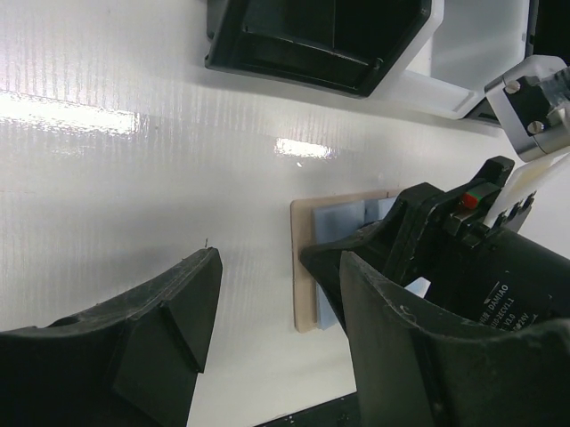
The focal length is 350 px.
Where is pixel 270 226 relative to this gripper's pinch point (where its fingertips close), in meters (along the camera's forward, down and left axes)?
(0.100, -0.009, 0.009)

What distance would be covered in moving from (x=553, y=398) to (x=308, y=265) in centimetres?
21.7

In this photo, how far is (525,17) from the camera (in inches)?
10.42

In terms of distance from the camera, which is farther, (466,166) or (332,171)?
(466,166)

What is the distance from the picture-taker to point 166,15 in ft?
0.644

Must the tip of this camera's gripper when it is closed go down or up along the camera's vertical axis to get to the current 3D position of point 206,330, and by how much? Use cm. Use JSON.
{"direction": "down", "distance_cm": 2.5}

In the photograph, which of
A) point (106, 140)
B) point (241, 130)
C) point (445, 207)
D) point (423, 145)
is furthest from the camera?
point (423, 145)

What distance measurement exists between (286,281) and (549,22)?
1.237 feet

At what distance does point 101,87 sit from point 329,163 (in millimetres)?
161

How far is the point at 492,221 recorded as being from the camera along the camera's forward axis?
0.167 meters

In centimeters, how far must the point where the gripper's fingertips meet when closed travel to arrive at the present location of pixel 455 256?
9.2

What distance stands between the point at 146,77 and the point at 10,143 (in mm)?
75

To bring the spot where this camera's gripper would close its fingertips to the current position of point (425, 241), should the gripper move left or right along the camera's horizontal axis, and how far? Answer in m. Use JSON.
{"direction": "right", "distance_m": 0.070}

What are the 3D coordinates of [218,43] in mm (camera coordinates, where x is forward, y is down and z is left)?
(174, -88, 35)

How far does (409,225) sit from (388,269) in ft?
0.085

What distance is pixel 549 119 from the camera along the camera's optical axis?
0.150 metres

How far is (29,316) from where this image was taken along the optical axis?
0.177 metres

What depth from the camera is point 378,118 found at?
0.296 metres

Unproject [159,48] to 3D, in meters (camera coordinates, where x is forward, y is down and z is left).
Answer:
(0.197, -0.096, 0.073)

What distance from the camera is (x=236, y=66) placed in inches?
7.45

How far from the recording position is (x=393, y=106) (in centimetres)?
30.5

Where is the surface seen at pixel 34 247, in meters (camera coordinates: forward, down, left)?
(0.175, 0.016, 0.129)

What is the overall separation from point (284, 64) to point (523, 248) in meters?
0.160

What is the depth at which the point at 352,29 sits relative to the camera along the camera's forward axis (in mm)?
245

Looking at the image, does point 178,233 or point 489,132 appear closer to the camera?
point 178,233

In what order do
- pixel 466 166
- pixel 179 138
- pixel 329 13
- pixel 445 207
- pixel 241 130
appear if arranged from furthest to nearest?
pixel 466 166 → pixel 329 13 → pixel 241 130 → pixel 179 138 → pixel 445 207

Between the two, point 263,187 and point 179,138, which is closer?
point 179,138
